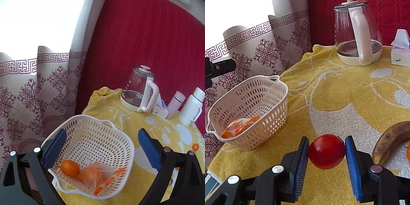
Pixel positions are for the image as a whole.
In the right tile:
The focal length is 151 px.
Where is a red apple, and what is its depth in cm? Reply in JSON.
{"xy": [326, 151], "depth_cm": 10.8}
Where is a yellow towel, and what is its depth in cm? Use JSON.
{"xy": [353, 97], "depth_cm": 32.5}
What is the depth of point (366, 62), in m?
0.421
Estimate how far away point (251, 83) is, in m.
0.340
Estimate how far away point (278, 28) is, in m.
0.714
